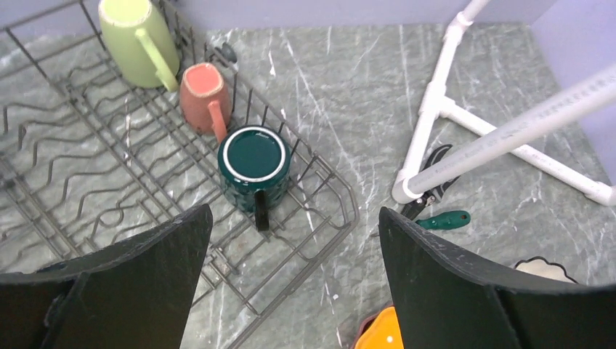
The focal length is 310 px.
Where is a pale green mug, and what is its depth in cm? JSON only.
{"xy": [137, 39], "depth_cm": 36.9}
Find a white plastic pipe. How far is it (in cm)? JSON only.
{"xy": [591, 94], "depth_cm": 21.4}
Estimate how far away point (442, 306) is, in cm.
8.0
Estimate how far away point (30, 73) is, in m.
0.426
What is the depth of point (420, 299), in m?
0.094
